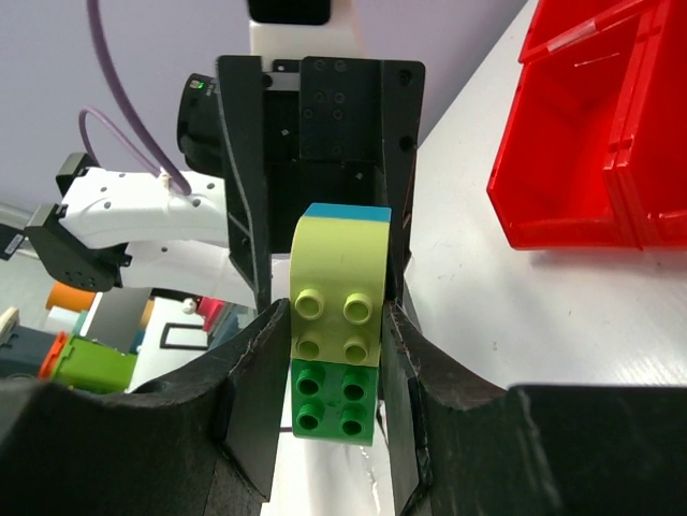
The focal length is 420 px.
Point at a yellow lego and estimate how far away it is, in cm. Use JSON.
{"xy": [339, 247], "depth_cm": 14.4}
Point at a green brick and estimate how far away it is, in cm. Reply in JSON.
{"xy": [333, 395], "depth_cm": 15.7}
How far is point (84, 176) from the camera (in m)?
0.392
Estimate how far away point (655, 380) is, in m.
0.287
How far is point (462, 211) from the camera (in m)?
0.545
